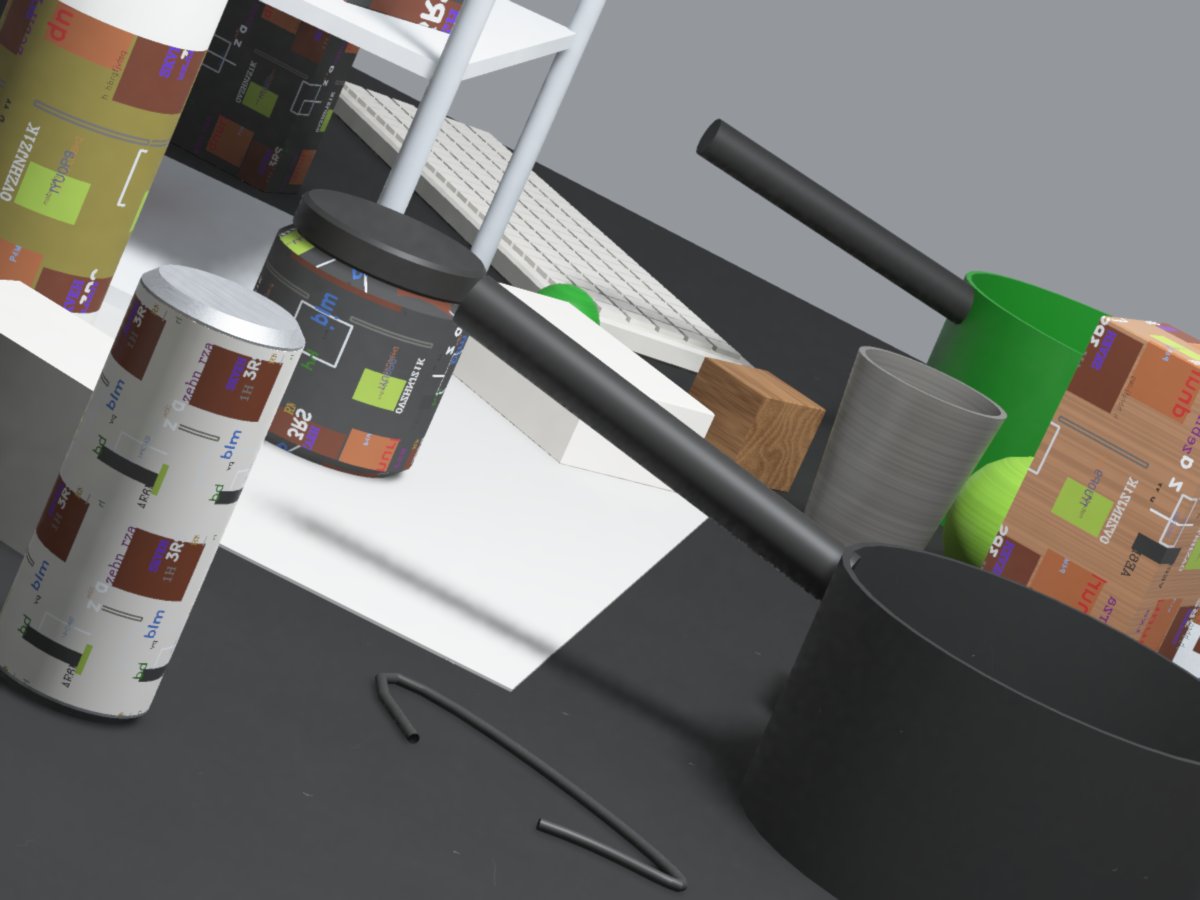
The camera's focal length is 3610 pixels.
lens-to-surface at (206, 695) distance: 1.16 meters
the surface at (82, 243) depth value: 1.36 meters
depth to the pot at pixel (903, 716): 1.23 meters
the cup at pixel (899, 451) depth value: 1.64 meters
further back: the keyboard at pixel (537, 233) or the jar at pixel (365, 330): the keyboard
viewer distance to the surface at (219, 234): 1.77 meters
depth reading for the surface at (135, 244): 1.67 meters
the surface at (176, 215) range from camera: 1.77 meters
